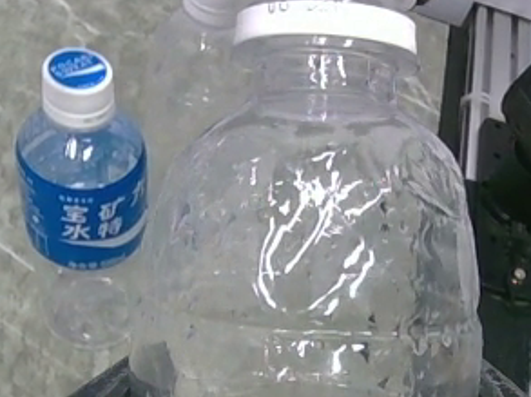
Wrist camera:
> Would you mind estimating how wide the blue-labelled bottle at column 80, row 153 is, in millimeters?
59 millimeters
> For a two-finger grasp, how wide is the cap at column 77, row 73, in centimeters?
2.9 centimeters
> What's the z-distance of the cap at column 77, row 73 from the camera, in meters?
0.309 meters
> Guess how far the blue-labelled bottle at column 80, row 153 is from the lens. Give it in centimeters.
32.6 centimeters
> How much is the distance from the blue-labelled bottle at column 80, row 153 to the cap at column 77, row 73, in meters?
0.037 meters
